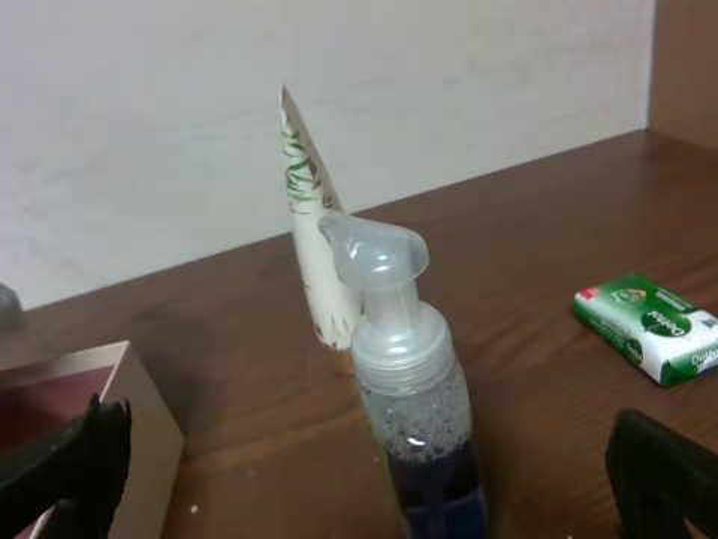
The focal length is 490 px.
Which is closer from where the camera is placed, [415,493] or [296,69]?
[415,493]

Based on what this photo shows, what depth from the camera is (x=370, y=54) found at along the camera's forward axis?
55.9 centimetres

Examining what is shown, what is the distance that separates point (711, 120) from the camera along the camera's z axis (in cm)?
57.9

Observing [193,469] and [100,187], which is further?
[100,187]

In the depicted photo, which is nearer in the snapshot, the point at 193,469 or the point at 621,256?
the point at 193,469

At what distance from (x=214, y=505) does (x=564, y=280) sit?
0.320 meters

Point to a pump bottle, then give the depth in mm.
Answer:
(409, 391), 181 mm

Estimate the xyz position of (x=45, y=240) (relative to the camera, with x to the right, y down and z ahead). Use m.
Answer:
(-0.364, -0.034, 0.566)

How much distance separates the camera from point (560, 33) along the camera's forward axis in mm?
601

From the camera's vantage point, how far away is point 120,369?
28.9cm

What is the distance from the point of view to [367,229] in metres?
0.196

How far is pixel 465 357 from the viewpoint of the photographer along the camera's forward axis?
1.178 feet

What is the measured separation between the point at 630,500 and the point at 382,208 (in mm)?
559

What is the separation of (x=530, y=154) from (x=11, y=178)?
0.634 meters

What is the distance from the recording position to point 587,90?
643 millimetres

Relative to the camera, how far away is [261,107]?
21.90 inches

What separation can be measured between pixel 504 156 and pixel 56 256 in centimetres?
58.1

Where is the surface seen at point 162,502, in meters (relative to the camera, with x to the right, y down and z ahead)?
(-0.117, 0.139, 0.289)
